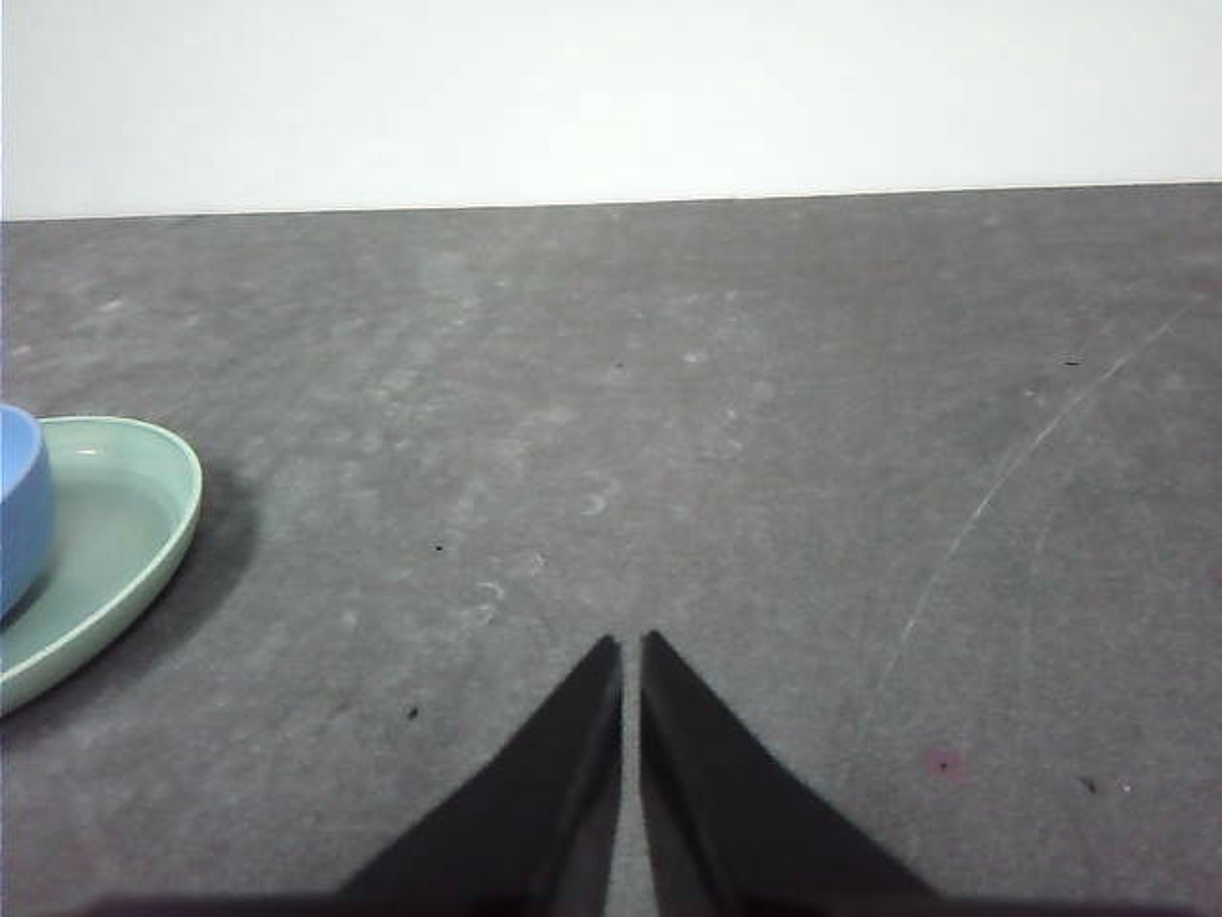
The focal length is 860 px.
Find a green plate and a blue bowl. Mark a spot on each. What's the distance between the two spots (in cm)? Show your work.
Green plate: pixel (125, 476), depth: about 38.0 cm
Blue bowl: pixel (27, 511), depth: about 29.7 cm
Gap in the image plane: about 1.7 cm
Depth gap = 38.0 - 29.7 = 8.3 cm
Distance = sqrt(gap in the image plane^2 + depth gap^2) = sqrt(1.7^2 + 8.3^2) = 8.5 cm
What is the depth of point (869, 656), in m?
0.28
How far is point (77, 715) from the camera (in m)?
0.28
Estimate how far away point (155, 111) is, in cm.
72.1
